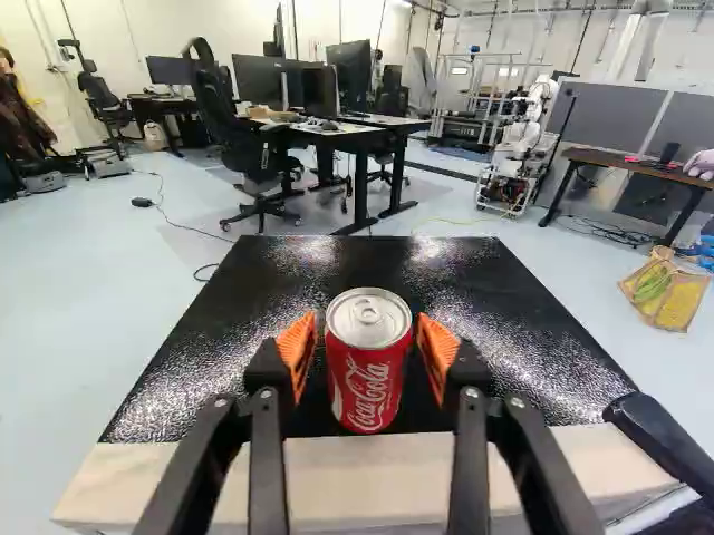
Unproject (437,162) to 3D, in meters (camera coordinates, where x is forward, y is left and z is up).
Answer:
(4.557, -1.209, 2.029)

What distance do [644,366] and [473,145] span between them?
5149 mm

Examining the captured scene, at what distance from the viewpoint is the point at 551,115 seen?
254.6 cm

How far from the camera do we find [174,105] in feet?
12.175

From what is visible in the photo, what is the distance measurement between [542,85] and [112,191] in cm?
424.8

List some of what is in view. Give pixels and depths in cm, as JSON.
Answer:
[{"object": "red soda can", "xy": [370, 385], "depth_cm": 16.5}]

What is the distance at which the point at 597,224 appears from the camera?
269.1 cm

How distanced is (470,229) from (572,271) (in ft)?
2.865

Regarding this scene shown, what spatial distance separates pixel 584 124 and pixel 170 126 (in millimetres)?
5667

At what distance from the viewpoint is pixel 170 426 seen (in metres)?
0.204

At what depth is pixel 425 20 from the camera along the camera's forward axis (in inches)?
225.92

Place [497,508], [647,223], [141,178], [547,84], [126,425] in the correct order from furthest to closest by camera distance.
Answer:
[141,178], [647,223], [547,84], [126,425], [497,508]

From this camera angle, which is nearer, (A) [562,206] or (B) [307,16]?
(A) [562,206]

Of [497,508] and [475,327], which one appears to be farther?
[475,327]

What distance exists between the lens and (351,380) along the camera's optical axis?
165 millimetres

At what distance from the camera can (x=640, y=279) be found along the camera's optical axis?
166.5 cm

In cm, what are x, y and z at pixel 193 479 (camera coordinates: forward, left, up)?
(8.8, 5.9, -6.8)

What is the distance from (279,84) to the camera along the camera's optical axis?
7.366ft
